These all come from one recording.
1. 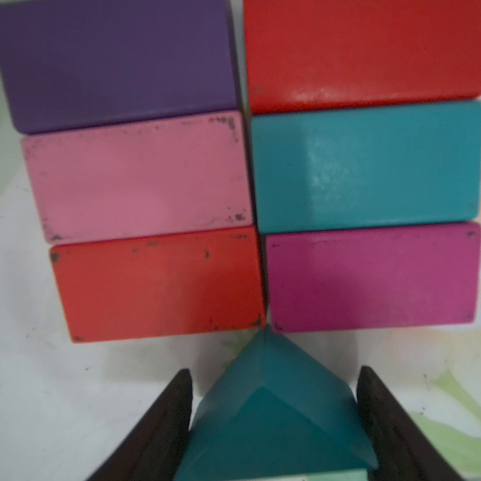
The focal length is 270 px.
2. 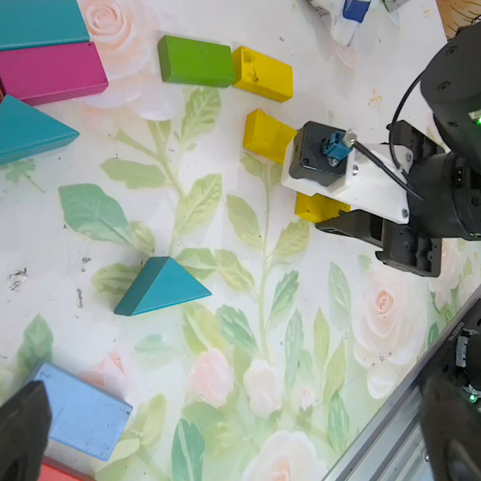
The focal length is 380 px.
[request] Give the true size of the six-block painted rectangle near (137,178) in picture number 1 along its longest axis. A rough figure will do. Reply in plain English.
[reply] I'd say 6 centimeters.
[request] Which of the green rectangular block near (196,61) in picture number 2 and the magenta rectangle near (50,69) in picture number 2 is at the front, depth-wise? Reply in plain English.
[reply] It's the magenta rectangle.
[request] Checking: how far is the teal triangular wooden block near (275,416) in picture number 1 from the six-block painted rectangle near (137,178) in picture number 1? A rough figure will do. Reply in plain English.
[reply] Roughly 7 centimeters.
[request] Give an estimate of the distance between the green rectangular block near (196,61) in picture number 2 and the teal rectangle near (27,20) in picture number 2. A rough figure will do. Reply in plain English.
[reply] Close to 12 centimeters.
